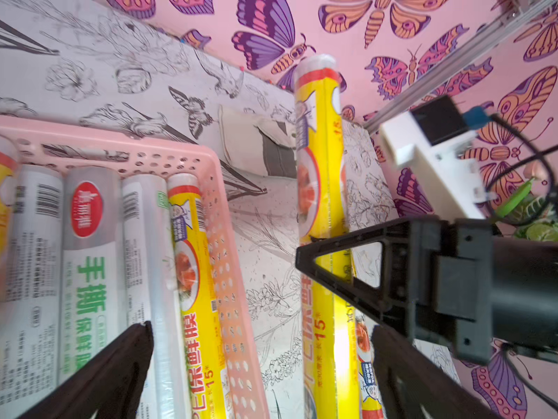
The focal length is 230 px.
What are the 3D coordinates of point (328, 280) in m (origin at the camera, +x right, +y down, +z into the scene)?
(0.035, 0.048, 0.173)

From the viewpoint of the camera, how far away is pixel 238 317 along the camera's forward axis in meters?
0.232

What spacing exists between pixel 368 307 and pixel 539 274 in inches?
3.30

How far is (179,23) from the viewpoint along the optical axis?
0.432 metres

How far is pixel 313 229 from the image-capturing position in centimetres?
18.7

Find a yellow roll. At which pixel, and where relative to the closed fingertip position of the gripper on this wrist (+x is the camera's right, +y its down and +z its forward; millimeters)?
[319,163], offset (39, -84, 96)

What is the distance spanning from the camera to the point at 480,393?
1.884 ft

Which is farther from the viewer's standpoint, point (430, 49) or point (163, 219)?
point (430, 49)

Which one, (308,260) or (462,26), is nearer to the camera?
(308,260)

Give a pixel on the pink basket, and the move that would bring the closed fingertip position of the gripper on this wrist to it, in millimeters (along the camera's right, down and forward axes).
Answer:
(120, 144), offset (-147, -107, 119)

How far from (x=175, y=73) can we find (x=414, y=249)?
1.421ft

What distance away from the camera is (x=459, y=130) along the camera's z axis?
15.5 centimetres

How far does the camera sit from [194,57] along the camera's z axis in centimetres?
43.3

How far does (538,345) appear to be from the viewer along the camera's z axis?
0.128 m

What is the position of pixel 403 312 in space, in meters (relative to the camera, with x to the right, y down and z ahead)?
(0.071, 0.055, 0.141)

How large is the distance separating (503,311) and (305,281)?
11.1cm

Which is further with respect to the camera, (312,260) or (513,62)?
(513,62)

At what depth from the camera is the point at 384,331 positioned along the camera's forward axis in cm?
9.5

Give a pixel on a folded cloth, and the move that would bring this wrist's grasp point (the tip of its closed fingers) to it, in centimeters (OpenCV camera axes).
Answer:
(258, 144), offset (-3.4, -16.3, 34.2)

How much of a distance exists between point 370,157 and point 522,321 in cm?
64.3
